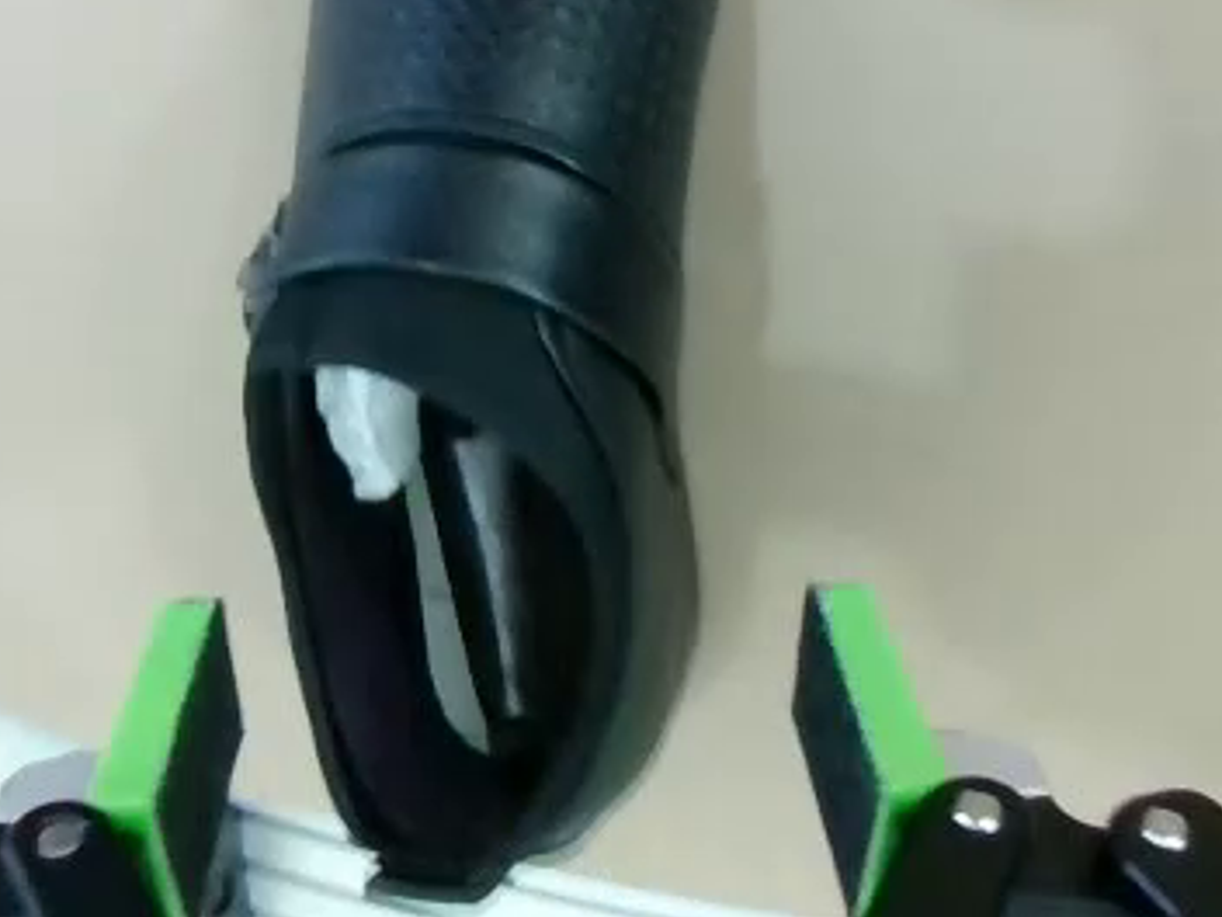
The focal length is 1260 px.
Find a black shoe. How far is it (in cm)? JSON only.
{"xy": [501, 119], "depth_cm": 20.3}
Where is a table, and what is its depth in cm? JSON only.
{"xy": [1195, 119], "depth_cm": 22.4}
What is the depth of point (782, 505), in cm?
27.3
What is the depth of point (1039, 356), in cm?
24.5
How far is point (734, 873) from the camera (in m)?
0.30
